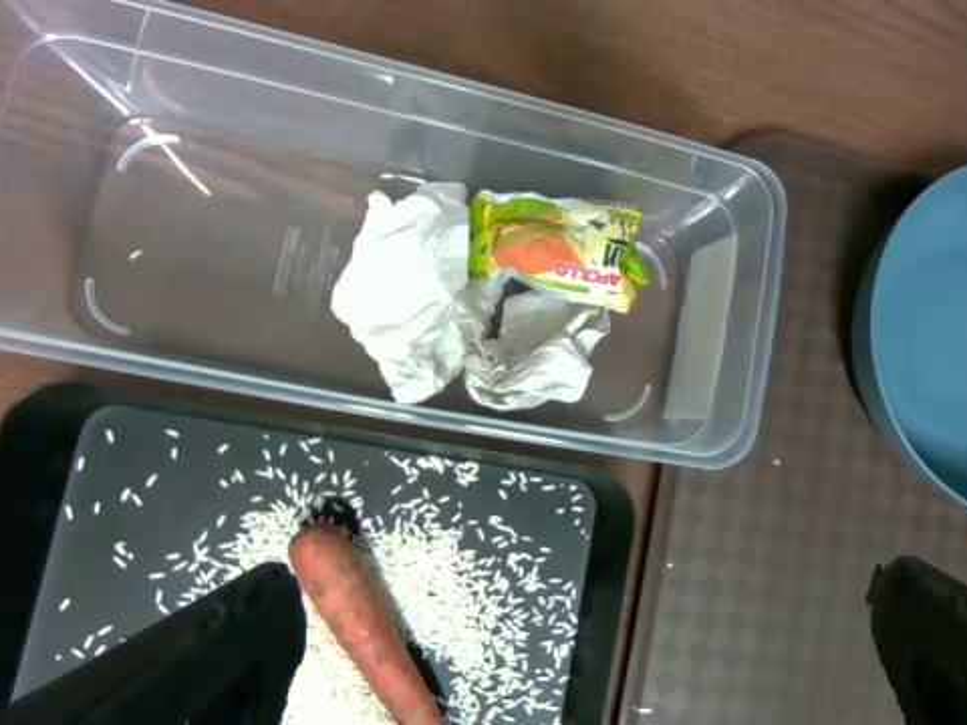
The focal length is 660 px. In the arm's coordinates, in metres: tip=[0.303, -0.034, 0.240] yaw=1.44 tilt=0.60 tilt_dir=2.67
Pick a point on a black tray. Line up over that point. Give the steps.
Black tray: at (21, 516)
Where the gripper would land: (470, 479)
Error right in the image ≈ -0.195 m
Error up in the image ≈ -0.016 m
Image right, in the arm's axes = (cos(yaw), sin(yaw)) = (cos(1.44), sin(1.44)) = (0.130, 0.991)
Image up, in the arm's axes = (-sin(yaw), cos(yaw)) = (-0.991, 0.130)
Move = error right × image right + error up × image up = -0.195 × (0.130, 0.991) + (-0.016) × (-0.991, 0.130) = (-0.009, -0.195) m
Target = tip + move = (0.303, -0.034) + (-0.009, -0.195) = (0.294, -0.229) m
Length of the move = √((-0.009)² + (-0.195)²) = 0.195 m
Lined up to begin with (within 0.02 m)? 0.195 ≥ 0.02, so no
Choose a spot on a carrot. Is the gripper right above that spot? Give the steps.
Carrot: at (329, 566)
Where the gripper would land: (470, 479)
Error right in the image ≈ -0.063 m
Error up in the image ≈ -0.037 m
Image right, in the arm's axes = (cos(yaw), sin(yaw)) = (cos(1.44), sin(1.44)) = (0.130, 0.991)
Image up, in the arm's axes = (-sin(yaw), cos(yaw)) = (-0.991, 0.130)
Move = error right × image right + error up × image up = -0.063 × (0.130, 0.991) + (-0.037) × (-0.991, 0.130) = (0.028, -0.067) m
Target = tip + move = (0.303, -0.034) + (0.028, -0.067) = (0.331, -0.101) m
Length of the move = √(0.028² + (-0.067)²) = 0.073 m
Lined up (within 0.02 m)? 0.073 ≥ 0.02, so no
